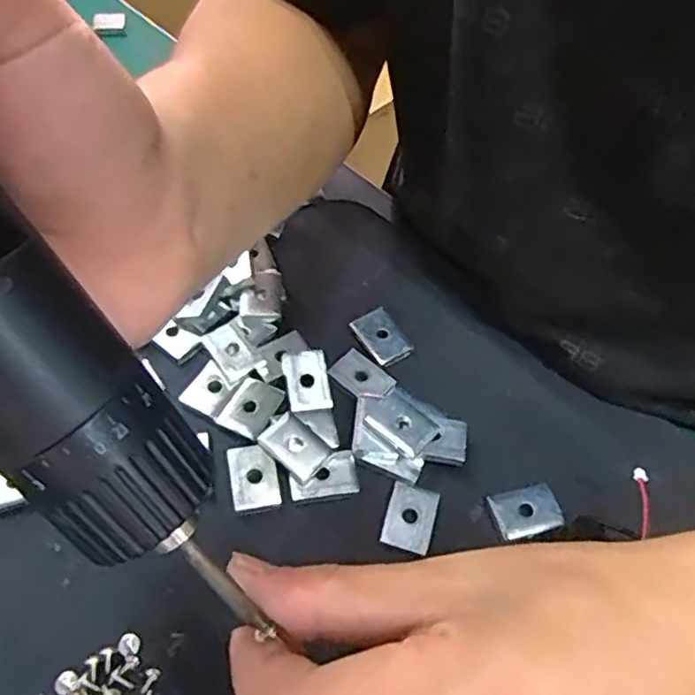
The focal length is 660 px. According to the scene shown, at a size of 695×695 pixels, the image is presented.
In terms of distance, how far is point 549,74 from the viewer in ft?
0.718

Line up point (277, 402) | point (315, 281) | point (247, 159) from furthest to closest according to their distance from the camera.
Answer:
point (315, 281) → point (277, 402) → point (247, 159)

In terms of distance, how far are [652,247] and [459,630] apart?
0.575 feet

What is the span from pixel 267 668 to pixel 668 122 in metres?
0.195

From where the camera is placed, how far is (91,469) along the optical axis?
124 mm

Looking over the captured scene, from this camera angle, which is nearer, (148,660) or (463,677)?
(463,677)

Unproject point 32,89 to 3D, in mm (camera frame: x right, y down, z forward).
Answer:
(-56, -46, 118)

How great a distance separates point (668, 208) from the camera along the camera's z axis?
0.232m

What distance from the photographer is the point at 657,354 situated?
0.955ft

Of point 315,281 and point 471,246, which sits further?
point 315,281

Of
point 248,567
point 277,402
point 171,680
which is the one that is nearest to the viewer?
point 248,567

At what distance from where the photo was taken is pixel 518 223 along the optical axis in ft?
0.897

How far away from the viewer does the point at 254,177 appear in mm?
205

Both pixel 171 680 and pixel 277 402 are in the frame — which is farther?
pixel 277 402

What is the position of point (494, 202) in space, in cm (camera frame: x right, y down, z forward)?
(6.1, -6.0, 27.3)

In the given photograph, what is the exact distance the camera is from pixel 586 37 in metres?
0.205

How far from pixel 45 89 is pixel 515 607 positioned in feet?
0.451

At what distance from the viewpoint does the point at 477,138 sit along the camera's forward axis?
0.255 metres

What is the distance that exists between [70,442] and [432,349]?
228 mm

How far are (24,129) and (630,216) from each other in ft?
0.668

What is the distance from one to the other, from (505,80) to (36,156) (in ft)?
0.535

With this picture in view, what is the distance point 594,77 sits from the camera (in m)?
0.211

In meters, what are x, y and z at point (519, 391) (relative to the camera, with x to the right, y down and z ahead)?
(0.082, 0.021, 0.317)
